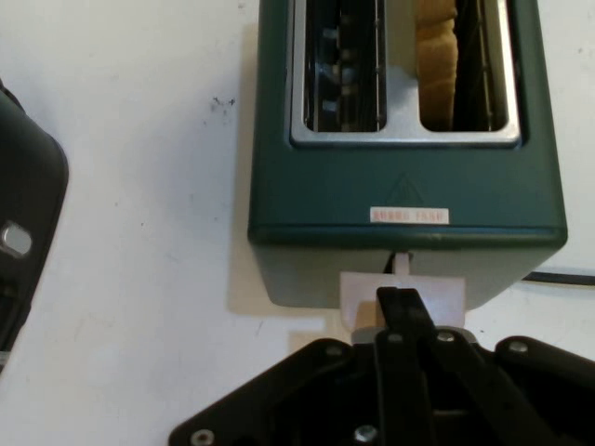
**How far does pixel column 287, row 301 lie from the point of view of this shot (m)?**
Roughly 0.347 metres.

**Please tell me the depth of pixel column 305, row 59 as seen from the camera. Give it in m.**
Roughly 0.251 metres.

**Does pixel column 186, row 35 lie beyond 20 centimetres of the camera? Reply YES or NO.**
YES.

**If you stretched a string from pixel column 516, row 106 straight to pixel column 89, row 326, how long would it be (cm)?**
Roughly 29.3 centimetres.

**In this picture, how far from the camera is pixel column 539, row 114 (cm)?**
Roughly 23.4 centimetres.

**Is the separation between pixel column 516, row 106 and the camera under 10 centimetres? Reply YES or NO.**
NO.

